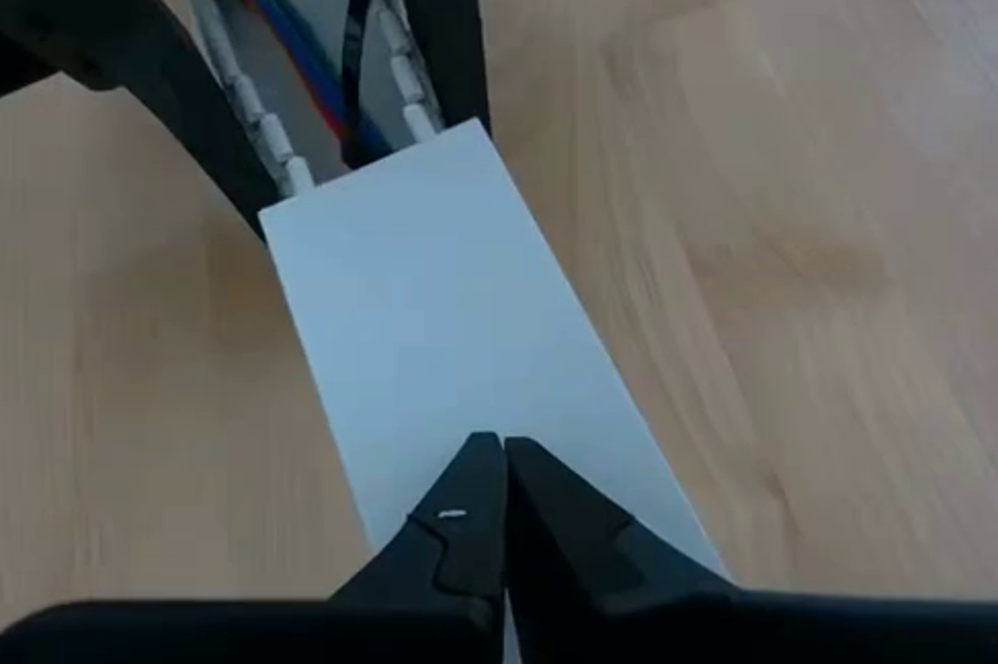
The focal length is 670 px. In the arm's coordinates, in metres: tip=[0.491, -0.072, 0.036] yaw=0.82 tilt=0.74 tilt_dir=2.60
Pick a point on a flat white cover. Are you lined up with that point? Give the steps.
Flat white cover: at (455, 330)
Where the gripper would land if lowered vertically: (511, 498)
Offset right in the image: about -0.006 m
Offset up in the image: about 0.021 m
Image right, in the arm's axes = (cos(yaw), sin(yaw)) = (cos(0.82), sin(0.82)) = (0.682, 0.731)
Image up, in the arm's axes = (-sin(yaw), cos(yaw)) = (-0.731, 0.682)
Move = offset right * image right + offset up * image up = -0.006 * (0.682, 0.731) + 0.021 * (-0.731, 0.682) = (-0.019, 0.010) m
Goal = tip + move = (0.491, -0.072) + (-0.019, 0.010) = (0.472, -0.062) m
Length of the move = sqrt((-0.019)^2 + 0.010^2) = 0.021 m
Lined up (within 0.02 m)? 0.021 >= 0.02, so no
